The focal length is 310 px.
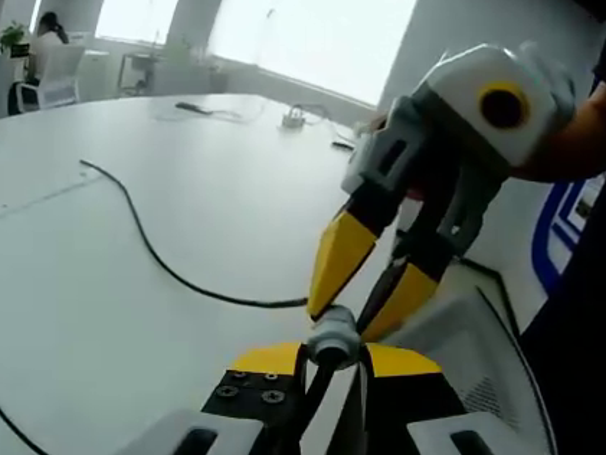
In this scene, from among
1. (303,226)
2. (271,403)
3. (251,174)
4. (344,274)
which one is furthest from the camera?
(251,174)

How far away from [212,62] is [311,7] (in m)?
1.145

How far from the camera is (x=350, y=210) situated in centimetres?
14.7

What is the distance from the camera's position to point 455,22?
5.660 ft

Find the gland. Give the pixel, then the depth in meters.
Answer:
(331, 333), 0.115 meters

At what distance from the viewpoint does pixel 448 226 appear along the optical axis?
155mm

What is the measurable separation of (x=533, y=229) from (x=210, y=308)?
2.576 metres

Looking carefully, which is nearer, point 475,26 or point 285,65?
point 475,26

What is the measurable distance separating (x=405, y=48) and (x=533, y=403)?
2457 mm

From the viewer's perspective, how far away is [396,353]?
0.331 feet

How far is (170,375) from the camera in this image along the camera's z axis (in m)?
0.267

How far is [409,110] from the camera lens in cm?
16.5

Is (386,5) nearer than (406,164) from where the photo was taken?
No

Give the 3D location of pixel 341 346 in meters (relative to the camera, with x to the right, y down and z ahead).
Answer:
(0.014, 0.046, 0.110)

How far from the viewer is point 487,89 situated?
0.404ft

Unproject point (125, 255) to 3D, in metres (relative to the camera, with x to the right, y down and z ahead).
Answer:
(-0.257, 0.044, 0.387)

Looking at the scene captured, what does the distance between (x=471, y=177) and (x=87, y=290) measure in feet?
1.373

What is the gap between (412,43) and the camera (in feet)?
6.354
